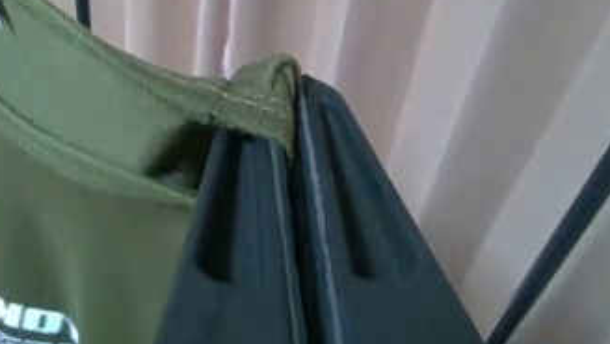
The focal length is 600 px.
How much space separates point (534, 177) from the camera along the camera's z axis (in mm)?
847

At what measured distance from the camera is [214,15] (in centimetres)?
97.9

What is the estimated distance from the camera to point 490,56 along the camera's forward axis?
2.445 feet

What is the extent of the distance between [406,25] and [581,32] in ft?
0.74

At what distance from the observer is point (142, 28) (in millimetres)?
1131

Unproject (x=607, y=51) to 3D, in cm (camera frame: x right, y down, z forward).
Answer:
(33.4, -13.6, 70.0)

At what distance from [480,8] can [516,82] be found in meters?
0.10

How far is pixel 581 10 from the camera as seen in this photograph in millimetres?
689

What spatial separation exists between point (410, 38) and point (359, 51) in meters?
0.07

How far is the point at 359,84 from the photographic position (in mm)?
918

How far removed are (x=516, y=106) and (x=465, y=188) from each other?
0.520ft

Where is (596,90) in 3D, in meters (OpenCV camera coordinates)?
(0.334, -0.096, 0.731)

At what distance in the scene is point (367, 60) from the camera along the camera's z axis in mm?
888

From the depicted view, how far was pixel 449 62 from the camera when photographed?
2.679 feet

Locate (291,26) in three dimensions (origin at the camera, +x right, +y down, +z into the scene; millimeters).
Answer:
(-21, -230, 947)

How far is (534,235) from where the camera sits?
0.89m
